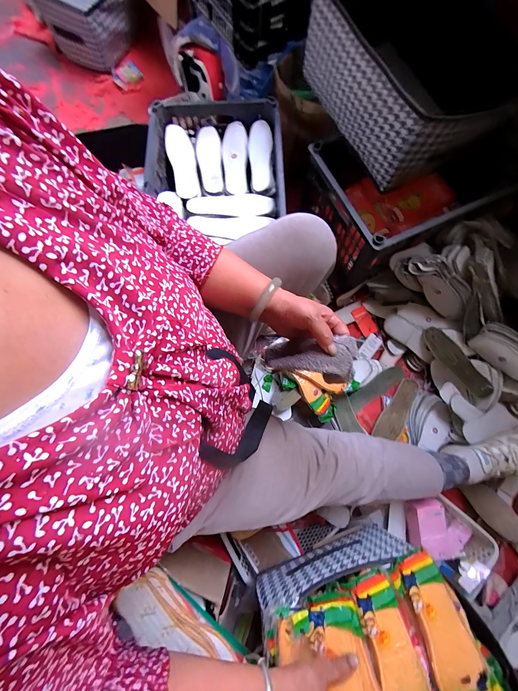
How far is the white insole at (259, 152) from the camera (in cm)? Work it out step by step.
Endpoints: (260, 119), (261, 193)
True span ≈ 20.2 cm
Span in the image = sqrt((261 - 260)^2 + (193 - 119)^2) = 74 px
Focal length ≈ 270 px
Depth = focal length * true span / span in the image = 270 * 20.2 / 74 = 73.7 cm
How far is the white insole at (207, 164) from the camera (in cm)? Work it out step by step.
Endpoints: (206, 126), (211, 194)
True span ≈ 19.7 cm
Span in the image = sqrt((211 - 206)^2 + (194 - 126)^2) = 68 px
Depth = focal length * true span / span in the image = 270 * 19.7 / 68 = 78.2 cm
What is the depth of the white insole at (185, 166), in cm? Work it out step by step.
Endpoints: (172, 123), (191, 198)
True span ≈ 22.3 cm
Span in the image = sqrt((191 - 172)^2 + (198 - 123)^2) = 77 px
Depth = focal length * true span / span in the image = 270 * 22.3 / 77 = 78.2 cm
